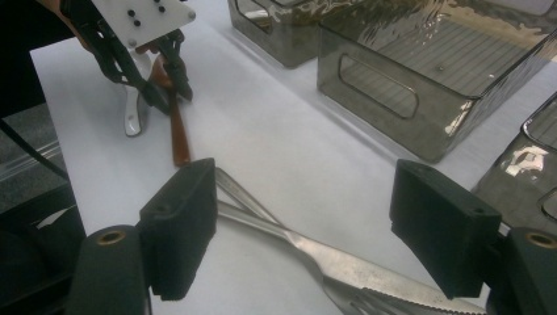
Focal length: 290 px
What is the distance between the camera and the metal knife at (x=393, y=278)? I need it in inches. 7.0in.
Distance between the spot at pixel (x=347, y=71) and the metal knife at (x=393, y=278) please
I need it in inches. Looks like 7.1in.
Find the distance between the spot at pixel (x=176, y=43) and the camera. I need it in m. Roughly 0.288m.
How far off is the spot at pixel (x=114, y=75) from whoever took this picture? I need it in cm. Estimated at 25.9cm.
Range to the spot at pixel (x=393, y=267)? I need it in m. Around 0.200m.
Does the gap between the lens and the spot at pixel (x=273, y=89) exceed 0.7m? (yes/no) no
